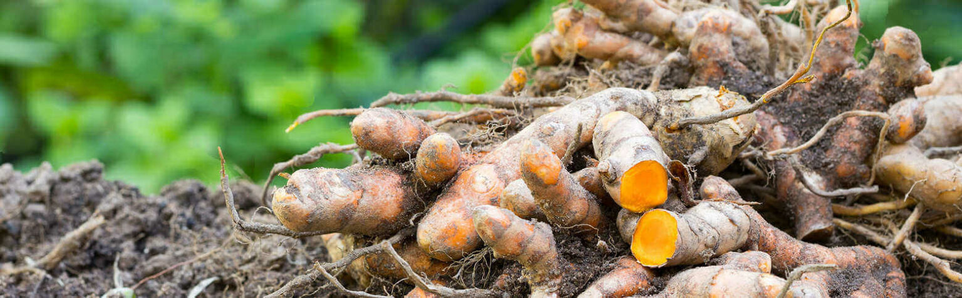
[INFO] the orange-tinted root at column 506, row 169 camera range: 37.0 centimeters
